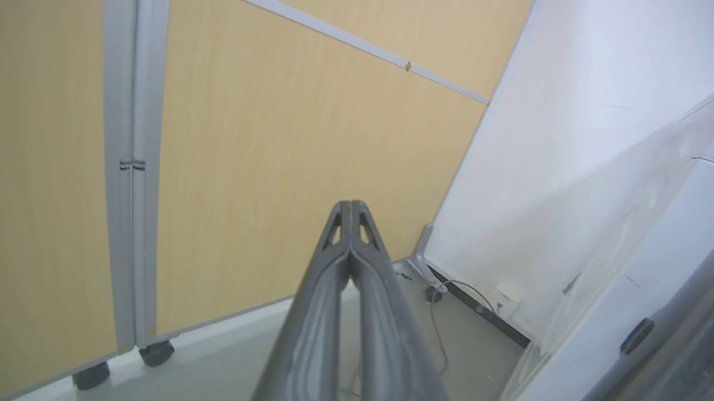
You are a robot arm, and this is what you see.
Please compare the wooden wall panel located at (251,140) and pixel (447,264) and say which is nearer to the camera. -> the wooden wall panel located at (251,140)
Find the distance between pixel (562,247) and the camera. (in cm) -> about 94.4 cm
Distance of pixel (73,218) from the lens (cm)? -> about 41.1 cm
Is the gap between the camera and pixel (192,177) smaller than 28 cm? -> no
